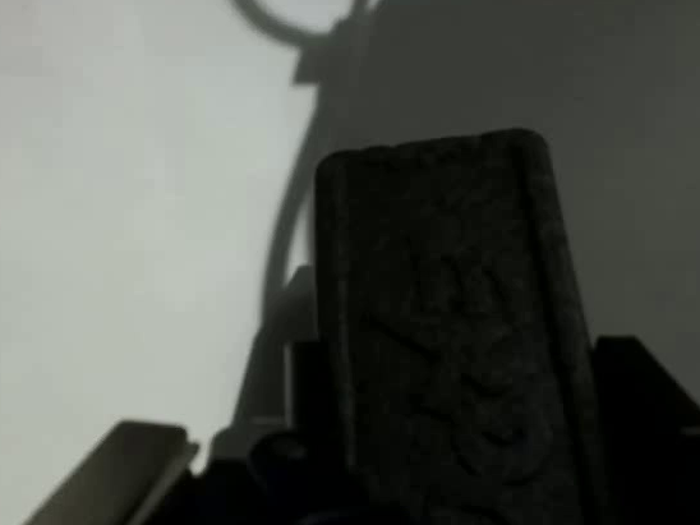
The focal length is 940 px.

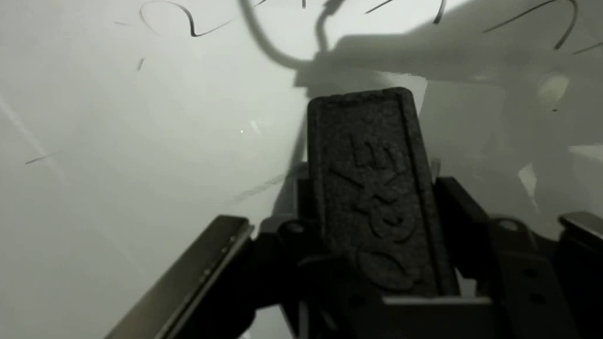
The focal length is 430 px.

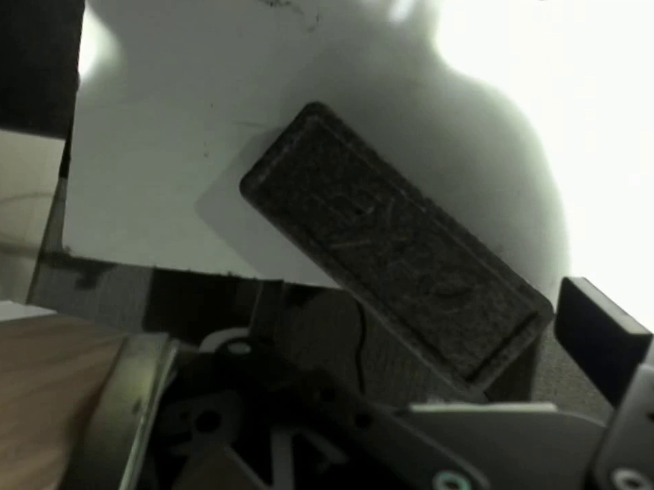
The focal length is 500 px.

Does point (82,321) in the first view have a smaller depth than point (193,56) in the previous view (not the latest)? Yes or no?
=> yes
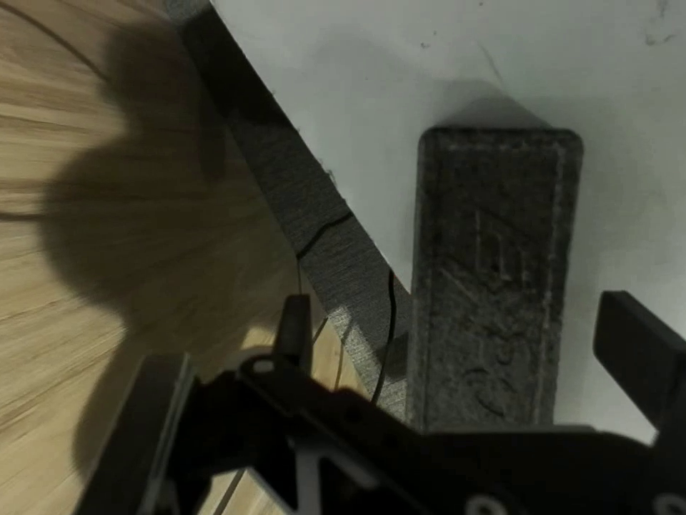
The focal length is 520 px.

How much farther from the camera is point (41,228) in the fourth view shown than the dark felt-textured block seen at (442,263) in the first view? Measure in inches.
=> 11 in
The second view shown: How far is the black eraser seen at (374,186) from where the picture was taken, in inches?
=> 6 in
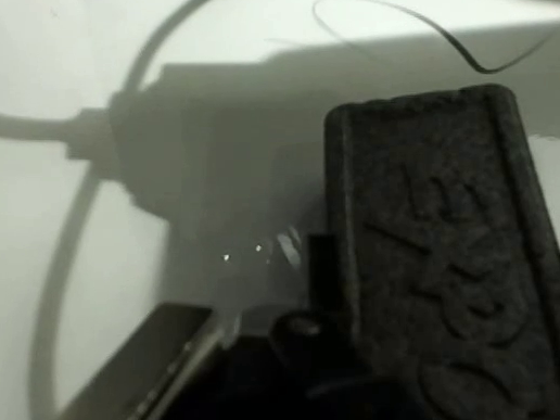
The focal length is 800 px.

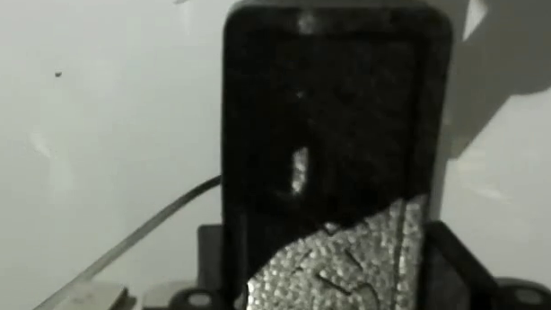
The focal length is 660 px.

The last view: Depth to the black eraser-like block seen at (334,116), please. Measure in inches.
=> 6 in
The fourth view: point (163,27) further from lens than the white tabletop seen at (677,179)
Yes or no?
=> yes
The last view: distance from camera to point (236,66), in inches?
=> 6 in
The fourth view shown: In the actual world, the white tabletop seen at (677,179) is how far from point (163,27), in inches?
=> 38 in
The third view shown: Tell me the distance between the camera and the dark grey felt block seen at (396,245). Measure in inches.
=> 7 in
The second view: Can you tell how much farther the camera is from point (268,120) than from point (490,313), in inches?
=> 7 in
